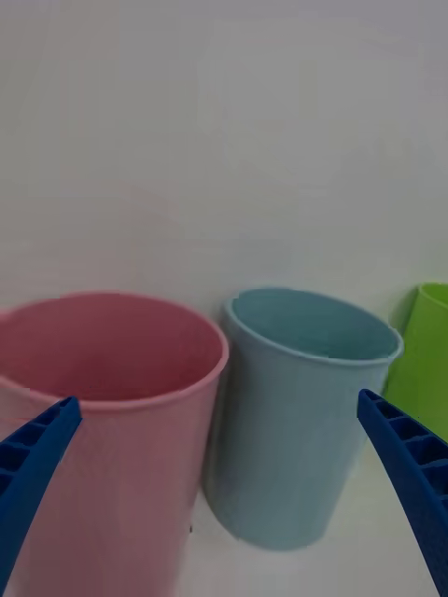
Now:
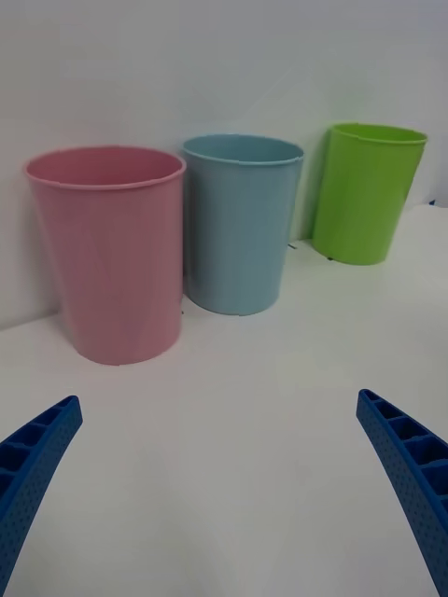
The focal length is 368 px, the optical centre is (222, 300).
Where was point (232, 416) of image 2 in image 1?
out of view
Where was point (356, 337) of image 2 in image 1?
out of view
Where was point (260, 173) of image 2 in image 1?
[339, 374]
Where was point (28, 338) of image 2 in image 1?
out of view
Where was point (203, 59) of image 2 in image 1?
[274, 202]
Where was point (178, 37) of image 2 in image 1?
[248, 177]
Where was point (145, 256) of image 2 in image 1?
[136, 498]
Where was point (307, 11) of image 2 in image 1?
[408, 163]
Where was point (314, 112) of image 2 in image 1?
[400, 269]
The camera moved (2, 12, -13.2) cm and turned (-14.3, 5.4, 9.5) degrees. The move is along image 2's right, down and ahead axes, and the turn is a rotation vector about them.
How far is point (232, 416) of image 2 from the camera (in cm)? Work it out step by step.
In image 1: out of view, so can't triangulate
Depth ≈ 38.9 cm
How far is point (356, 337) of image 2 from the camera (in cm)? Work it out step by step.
In image 1: out of view, so can't triangulate
Depth ≈ 50.9 cm
